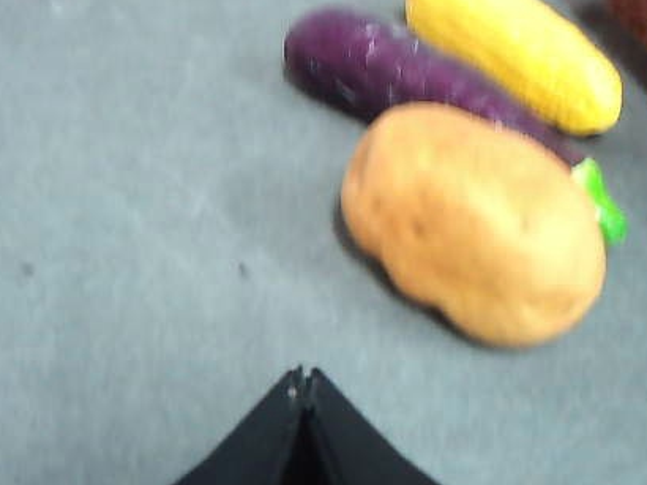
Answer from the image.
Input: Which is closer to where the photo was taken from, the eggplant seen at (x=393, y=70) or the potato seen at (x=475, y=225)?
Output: It's the potato.
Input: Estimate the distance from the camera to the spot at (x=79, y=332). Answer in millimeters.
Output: 225 mm or so.
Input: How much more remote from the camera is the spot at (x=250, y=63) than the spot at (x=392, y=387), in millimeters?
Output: The gap is 136 mm.
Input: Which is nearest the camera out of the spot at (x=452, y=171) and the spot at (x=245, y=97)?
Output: The closer one is the spot at (x=452, y=171).
